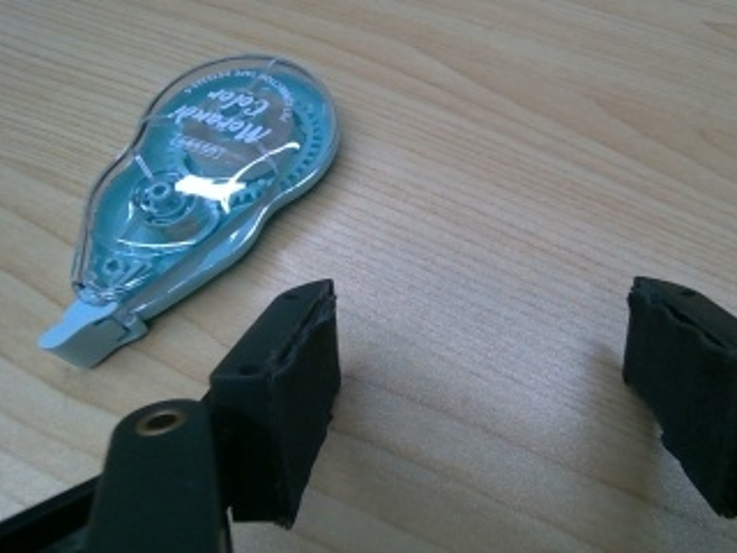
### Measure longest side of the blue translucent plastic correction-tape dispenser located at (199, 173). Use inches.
~3.3 inches.

